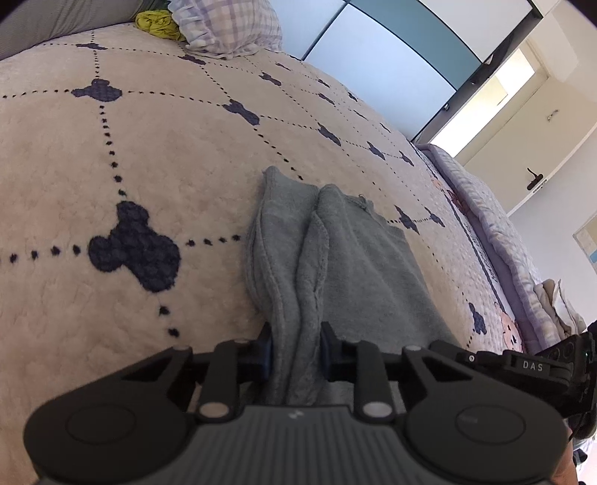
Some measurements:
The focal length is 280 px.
Order the spot at (221, 365) and the cream bedspread seen at (112, 156) by distance to the camera: which is closest? -> the spot at (221, 365)
In this picture, how far from the camera is the grey knitted garment seen at (346, 254)? A rough figure will do. -> 213 mm
Give me the range from the camera to the spot at (428, 64). A rough figure will do. -> 1215 mm
Compared with the spot at (320, 139), is the spot at (126, 274) closer to the camera? (Y/N) -> Y
I want to know how far the spot at (491, 162) is from the camera. A rough figure will do. -> 1916 mm
The spot at (478, 210) vs the spot at (312, 25), which is nearer the lens? -> the spot at (478, 210)
Say how far the grey knitted garment seen at (346, 254) is from the cream bedspread seen at (112, 156). A rough figure will do. -> 201 mm
Next, the distance between the spot at (491, 162) and the spot at (312, 25). A rough figure will do. -> 1878 mm
